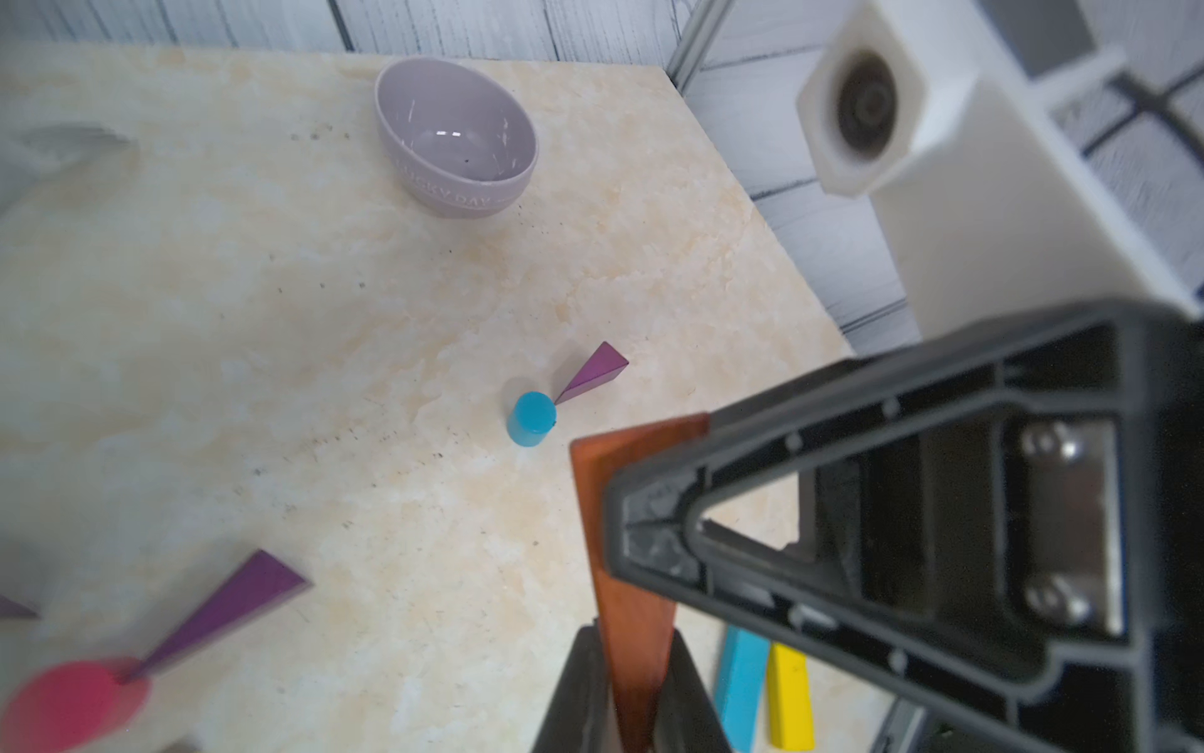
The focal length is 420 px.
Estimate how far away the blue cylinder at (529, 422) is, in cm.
27.8
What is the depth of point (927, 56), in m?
0.073
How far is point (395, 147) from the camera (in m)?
0.279
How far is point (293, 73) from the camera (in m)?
0.330
